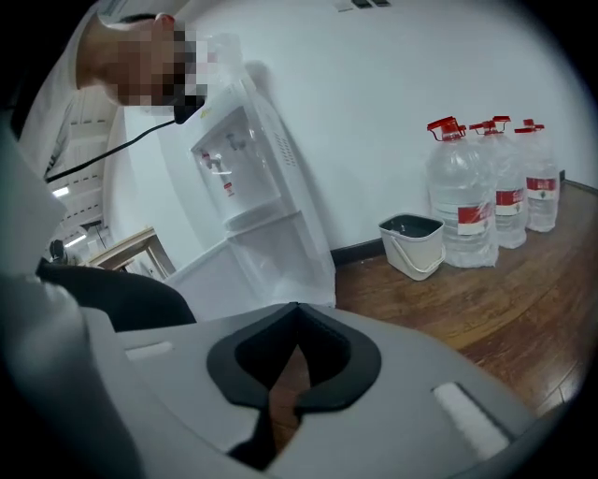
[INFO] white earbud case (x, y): Not in this picture
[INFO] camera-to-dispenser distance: 0.397 metres
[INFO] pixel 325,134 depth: 0.506 metres
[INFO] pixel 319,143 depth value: 0.526 metres
